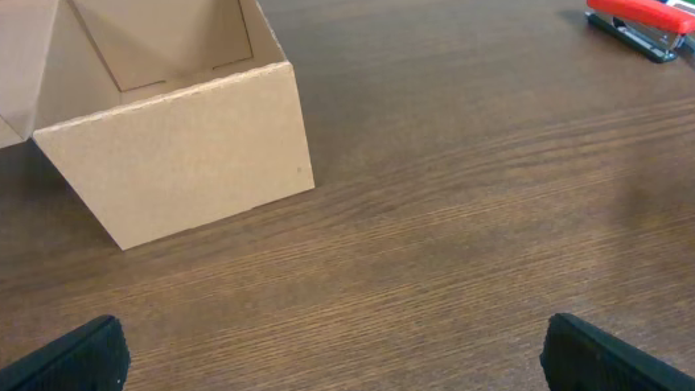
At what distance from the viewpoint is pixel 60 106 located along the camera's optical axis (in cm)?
24.9

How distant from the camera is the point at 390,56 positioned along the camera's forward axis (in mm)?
412

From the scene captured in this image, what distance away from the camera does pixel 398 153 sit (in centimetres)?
32.2

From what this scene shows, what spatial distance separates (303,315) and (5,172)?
0.892 ft

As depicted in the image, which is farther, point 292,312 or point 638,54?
point 638,54

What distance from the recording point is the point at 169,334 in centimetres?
23.6

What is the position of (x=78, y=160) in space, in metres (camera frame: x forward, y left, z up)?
(0.218, 0.139, 0.018)

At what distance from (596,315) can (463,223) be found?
8.8 centimetres

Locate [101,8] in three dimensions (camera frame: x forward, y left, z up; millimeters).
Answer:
(335, 198, 151)

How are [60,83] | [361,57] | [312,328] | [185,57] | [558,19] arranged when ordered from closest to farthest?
[312,328]
[60,83]
[185,57]
[361,57]
[558,19]

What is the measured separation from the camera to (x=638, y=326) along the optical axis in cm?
22.8

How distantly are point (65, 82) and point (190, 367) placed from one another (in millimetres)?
196

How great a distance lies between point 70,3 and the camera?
32.6 centimetres

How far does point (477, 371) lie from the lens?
8.53 inches

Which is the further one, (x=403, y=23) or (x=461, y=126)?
(x=403, y=23)

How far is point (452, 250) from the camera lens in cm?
26.4

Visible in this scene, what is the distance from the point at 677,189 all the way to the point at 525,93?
0.133 metres

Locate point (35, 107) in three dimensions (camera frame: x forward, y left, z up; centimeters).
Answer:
(21.8, 16.3, 4.6)

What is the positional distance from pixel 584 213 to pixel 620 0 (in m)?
0.254

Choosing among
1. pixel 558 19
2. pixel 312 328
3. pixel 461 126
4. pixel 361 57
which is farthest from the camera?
pixel 558 19

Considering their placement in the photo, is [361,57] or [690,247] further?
[361,57]

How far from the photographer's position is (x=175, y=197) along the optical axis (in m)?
0.259

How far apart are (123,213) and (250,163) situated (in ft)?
0.265
